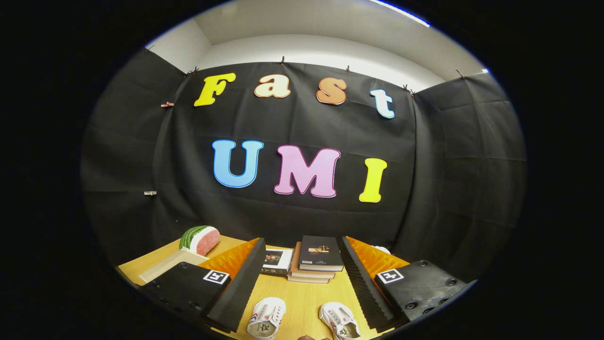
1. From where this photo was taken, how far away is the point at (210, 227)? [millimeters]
640 mm
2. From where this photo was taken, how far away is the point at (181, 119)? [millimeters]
805 mm
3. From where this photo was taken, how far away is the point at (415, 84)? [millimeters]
975 mm
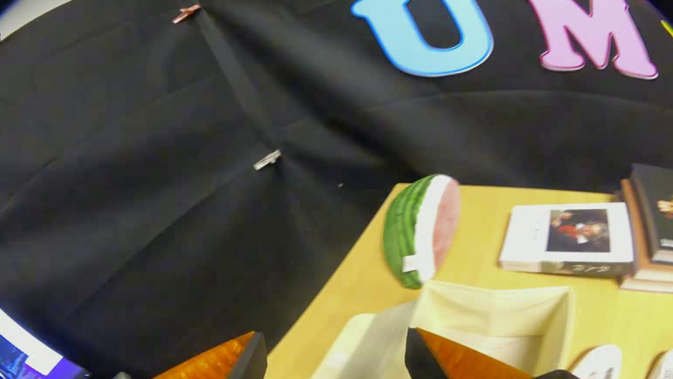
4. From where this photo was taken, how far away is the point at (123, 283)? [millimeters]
613 mm
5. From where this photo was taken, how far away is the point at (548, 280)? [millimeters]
409 mm
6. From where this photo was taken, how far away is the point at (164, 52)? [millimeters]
724 mm
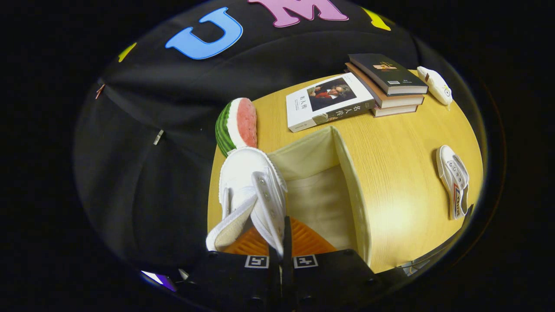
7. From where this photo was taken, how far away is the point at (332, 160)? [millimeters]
291 mm
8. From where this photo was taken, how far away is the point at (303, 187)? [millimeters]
352 mm
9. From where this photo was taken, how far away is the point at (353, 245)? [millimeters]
239 mm
